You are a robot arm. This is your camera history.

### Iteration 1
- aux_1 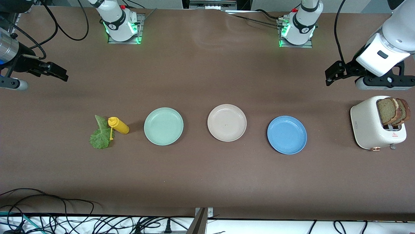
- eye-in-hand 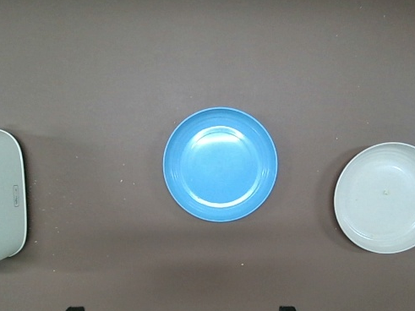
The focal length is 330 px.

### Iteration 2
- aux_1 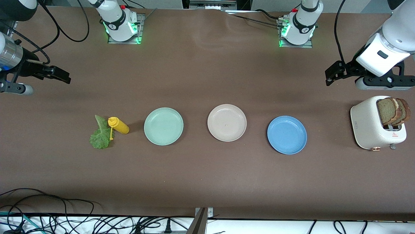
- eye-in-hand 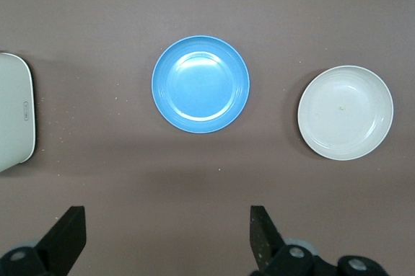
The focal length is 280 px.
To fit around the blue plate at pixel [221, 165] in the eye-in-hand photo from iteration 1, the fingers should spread 8 inches.
